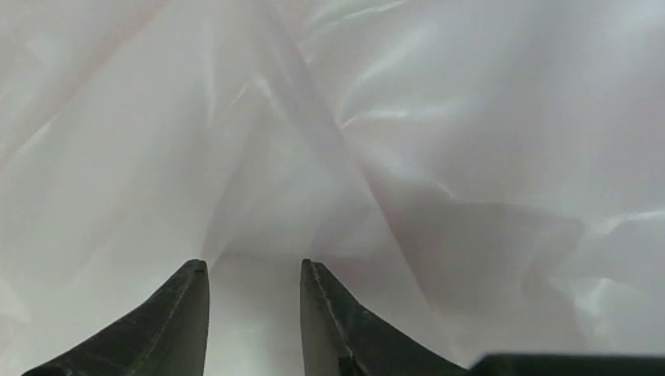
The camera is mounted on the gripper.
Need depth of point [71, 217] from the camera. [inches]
Around 6.8 inches.
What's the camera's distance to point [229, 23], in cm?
Around 14.7 centimeters.
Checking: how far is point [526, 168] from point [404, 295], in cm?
Around 4.4 centimeters.
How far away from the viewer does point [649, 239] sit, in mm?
Around 125 millimeters.
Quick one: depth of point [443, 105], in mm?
Around 134 millimeters.
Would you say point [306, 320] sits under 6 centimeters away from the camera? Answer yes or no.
No.
